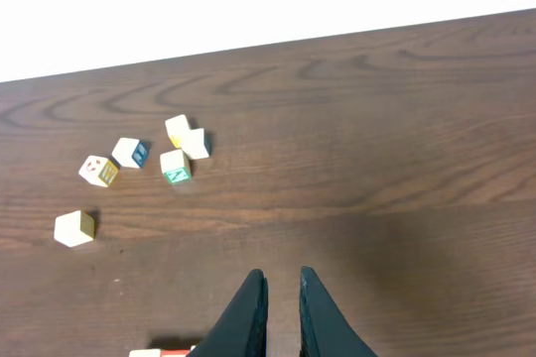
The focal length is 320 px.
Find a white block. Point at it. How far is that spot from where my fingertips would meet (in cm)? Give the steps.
Where the fingertips would meet: pixel (275, 295), depth ≈ 9.5 cm
White block: pixel (74, 223), depth ≈ 38.7 cm
Forward = object depth − fingertip depth = 38.7 − 9.5 = 29.2 cm
Right of the fingertips ≈ -24.3 cm
Down from the fingertips ≈ 2.2 cm
Straight-line distance = √(forward² + right² + down²) = √(29.2² + (-24.3)² + 2.2²) = 38.1 cm
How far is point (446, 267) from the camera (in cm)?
33.8
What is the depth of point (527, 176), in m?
0.381
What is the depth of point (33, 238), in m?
0.419
